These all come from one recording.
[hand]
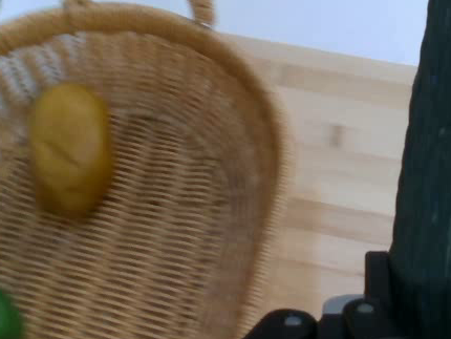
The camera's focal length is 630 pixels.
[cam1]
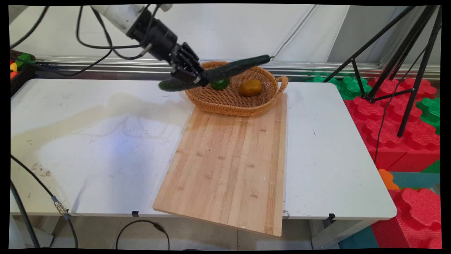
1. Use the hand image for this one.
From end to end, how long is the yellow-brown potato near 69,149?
9.0 centimeters
